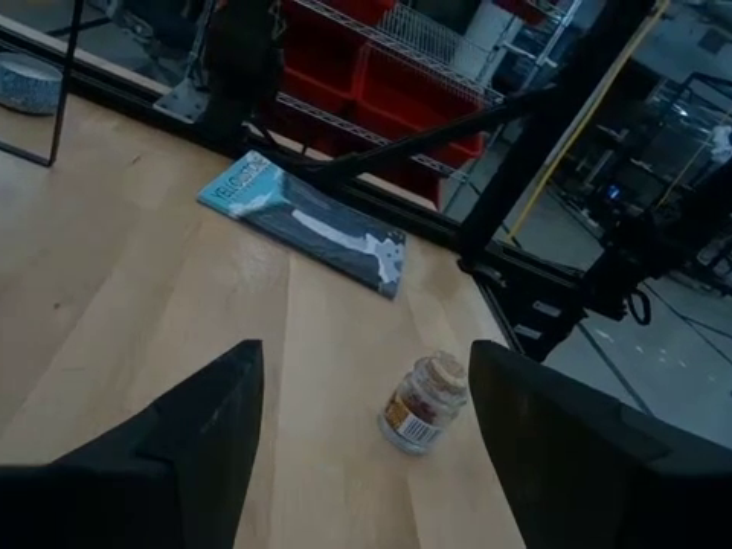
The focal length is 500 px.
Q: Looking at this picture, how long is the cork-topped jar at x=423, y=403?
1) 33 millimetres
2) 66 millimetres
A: 2
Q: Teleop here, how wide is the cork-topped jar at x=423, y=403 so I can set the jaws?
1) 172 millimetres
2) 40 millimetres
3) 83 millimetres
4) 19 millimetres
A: 2
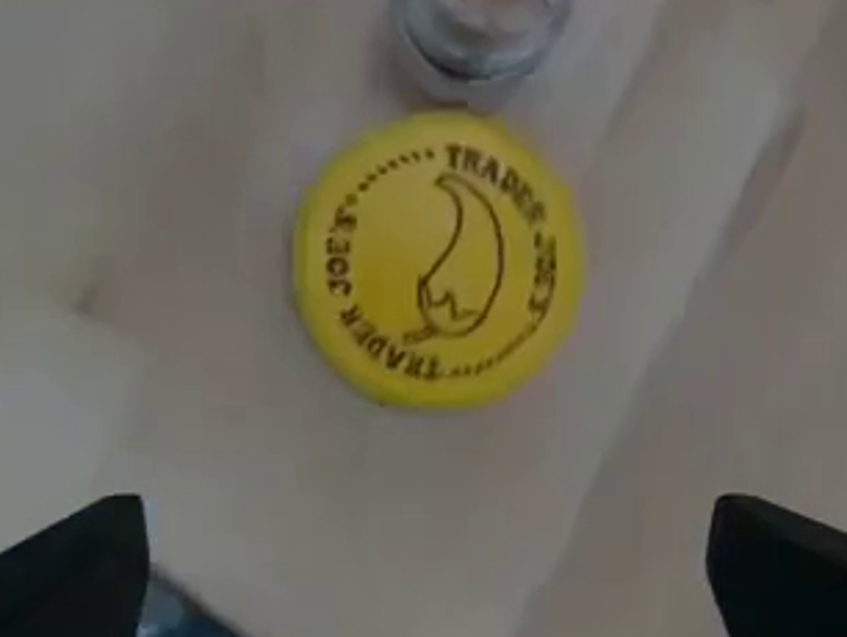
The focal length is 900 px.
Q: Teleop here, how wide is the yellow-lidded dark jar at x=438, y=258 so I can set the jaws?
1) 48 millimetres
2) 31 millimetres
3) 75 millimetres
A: 1
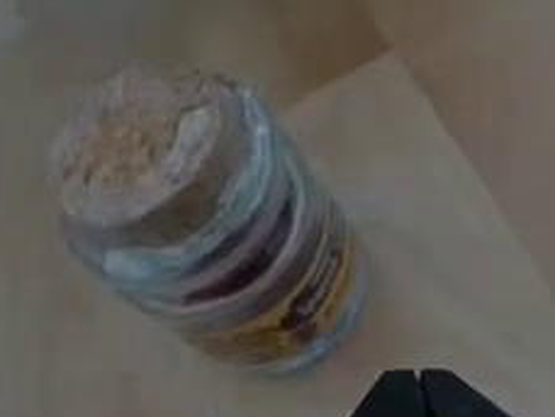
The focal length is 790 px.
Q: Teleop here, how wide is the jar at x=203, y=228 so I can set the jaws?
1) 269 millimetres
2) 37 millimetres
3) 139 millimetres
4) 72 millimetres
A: 2
